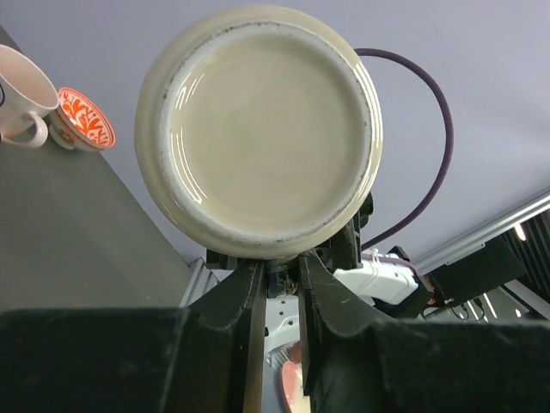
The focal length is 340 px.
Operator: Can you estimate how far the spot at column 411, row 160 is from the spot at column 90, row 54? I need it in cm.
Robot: 70.5 centimetres
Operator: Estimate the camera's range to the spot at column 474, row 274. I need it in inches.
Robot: 35.5 inches
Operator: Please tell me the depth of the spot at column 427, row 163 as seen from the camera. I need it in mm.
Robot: 760 millimetres
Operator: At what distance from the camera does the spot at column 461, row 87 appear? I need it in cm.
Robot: 70.7 centimetres
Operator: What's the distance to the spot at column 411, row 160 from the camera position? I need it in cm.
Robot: 75.6 centimetres
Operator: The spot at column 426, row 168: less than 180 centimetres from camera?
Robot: yes
